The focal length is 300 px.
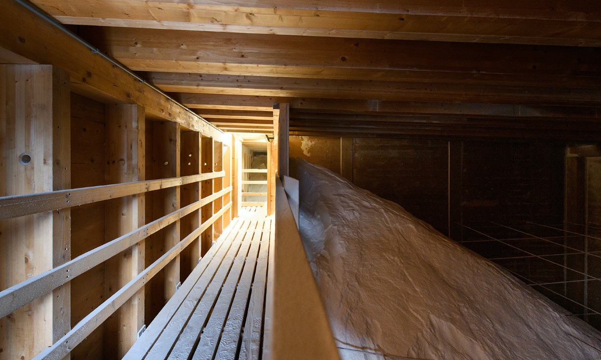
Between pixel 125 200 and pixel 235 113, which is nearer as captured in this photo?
pixel 125 200

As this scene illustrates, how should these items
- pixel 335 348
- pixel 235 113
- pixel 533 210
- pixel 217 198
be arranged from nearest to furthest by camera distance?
pixel 335 348 → pixel 235 113 → pixel 217 198 → pixel 533 210

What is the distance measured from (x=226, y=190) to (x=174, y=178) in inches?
98.6

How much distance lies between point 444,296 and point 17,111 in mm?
2544

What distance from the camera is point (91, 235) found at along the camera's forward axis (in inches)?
91.2

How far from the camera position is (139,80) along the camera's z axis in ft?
8.31

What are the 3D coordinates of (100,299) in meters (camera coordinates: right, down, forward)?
(-1.62, 0.97, 2.43)

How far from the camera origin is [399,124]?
531 centimetres

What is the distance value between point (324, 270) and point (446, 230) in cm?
702

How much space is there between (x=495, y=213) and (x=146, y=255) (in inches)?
333

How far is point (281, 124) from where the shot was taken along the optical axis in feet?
11.7

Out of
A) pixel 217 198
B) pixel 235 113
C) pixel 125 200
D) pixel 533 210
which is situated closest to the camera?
pixel 125 200

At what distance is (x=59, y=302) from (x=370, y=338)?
1.60 metres

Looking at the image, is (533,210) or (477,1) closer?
(477,1)

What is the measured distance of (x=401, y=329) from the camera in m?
1.60

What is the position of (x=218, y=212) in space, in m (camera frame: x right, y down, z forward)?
(-1.33, 0.53, 4.91)

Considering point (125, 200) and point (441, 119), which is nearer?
point (125, 200)

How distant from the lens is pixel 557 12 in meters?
1.59

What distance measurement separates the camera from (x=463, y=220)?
795 centimetres

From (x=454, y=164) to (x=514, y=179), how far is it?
1916 mm

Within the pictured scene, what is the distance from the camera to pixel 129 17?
1575 millimetres

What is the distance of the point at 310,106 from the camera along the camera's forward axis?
12.2 ft

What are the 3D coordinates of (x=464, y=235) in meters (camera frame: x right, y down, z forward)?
(4.00, 1.36, 7.36)
